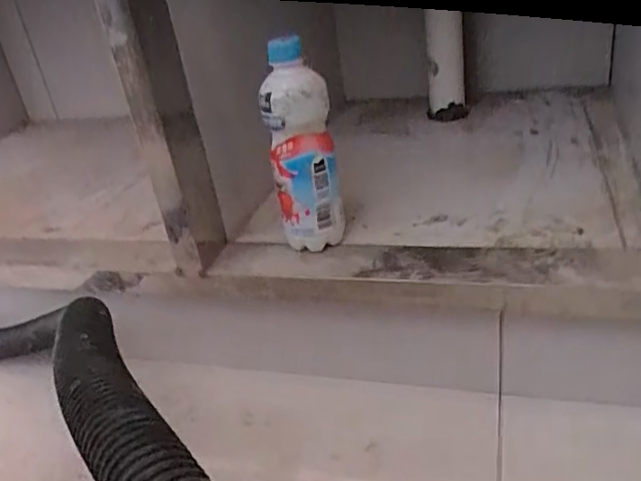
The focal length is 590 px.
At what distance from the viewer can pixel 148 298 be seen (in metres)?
0.616

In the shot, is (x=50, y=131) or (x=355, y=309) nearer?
(x=355, y=309)

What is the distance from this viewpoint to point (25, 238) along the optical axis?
707 millimetres

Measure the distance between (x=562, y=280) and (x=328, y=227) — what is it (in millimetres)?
204

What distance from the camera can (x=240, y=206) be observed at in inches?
27.24

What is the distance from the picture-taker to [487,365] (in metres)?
0.554

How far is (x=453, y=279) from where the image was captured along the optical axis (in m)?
0.498

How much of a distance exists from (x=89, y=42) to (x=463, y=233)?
0.812 m

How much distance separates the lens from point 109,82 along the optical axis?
1051 mm

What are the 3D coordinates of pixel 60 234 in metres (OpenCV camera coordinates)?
(-0.309, -0.007, 0.693)

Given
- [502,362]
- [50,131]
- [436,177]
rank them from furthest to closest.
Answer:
[50,131], [436,177], [502,362]

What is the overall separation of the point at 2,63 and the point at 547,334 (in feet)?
3.867

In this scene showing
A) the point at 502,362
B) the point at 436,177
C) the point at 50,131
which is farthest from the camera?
the point at 50,131

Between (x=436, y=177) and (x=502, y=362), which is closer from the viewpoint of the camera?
(x=502, y=362)

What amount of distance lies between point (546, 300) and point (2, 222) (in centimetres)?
66.9

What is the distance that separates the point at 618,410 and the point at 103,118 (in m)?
0.962

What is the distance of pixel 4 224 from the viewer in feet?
2.486

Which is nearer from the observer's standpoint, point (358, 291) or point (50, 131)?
point (358, 291)

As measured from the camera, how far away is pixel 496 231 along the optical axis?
552 millimetres

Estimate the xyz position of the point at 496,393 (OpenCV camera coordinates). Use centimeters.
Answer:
(16.8, 14.6, 57.5)

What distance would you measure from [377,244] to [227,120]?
7.64 inches

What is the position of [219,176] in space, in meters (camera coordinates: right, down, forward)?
(-0.117, -0.073, 0.680)

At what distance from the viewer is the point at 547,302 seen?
47.3 cm
